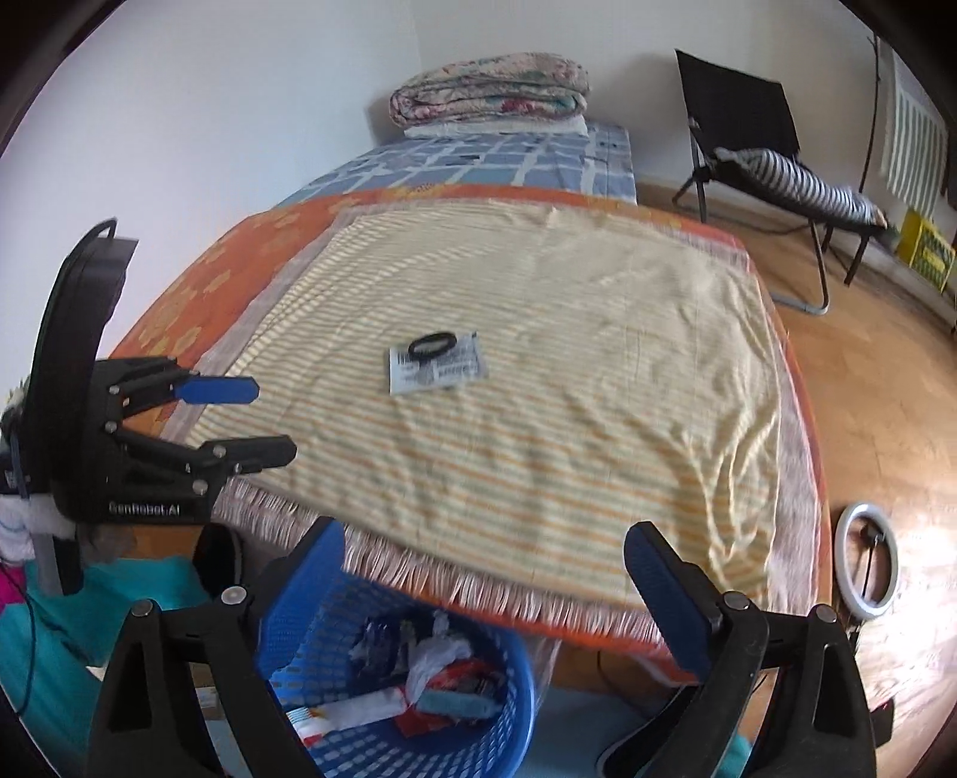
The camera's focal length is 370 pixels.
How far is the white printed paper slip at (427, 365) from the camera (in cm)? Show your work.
Physical size ≈ 8.0 cm
Edges: (388, 373), (481, 355)
Apparent size = √((481 − 388)² + (373 − 355)²) = 95 px
Depth = focal length × physical size ÷ apparent size = 370 × 8.0 ÷ 95 = 31.2 cm
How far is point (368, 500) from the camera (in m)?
0.243
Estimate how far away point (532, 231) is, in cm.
43.7
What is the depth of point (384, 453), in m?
0.266
